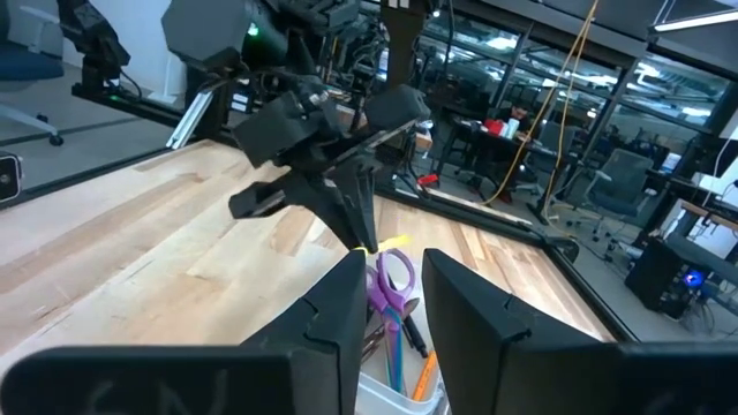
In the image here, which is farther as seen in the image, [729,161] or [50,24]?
[729,161]

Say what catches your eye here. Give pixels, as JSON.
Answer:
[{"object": "purple-handled scissors", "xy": [392, 286]}]

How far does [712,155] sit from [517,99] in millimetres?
1804

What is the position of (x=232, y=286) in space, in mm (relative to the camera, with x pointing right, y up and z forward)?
(-131, -78, 360)

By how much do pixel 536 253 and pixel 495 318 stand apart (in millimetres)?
708

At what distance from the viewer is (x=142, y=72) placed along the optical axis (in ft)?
11.50

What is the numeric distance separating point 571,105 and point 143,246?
181.67 inches

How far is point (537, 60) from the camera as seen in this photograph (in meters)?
4.04

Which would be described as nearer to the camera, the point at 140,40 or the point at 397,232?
the point at 397,232

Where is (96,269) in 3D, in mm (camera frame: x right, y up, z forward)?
(-236, -55, 322)

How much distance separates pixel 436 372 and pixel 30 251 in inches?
14.32

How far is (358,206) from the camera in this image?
301 millimetres

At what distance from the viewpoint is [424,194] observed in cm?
76.1

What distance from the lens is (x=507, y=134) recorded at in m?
3.66

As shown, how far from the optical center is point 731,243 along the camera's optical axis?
2851 mm

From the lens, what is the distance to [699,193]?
3162 mm

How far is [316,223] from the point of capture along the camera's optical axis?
54.7cm

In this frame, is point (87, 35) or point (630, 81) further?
point (630, 81)
